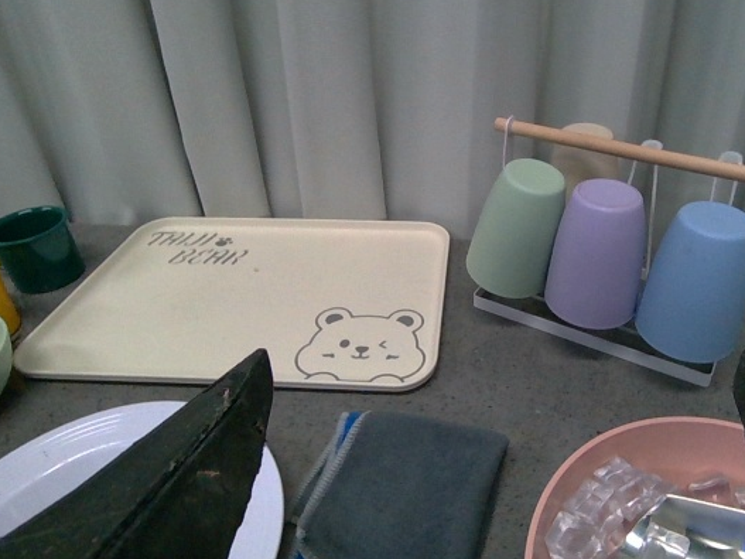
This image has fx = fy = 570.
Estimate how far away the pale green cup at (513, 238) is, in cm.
50.5
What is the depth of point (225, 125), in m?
0.626
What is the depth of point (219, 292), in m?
0.595
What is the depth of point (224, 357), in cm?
51.1
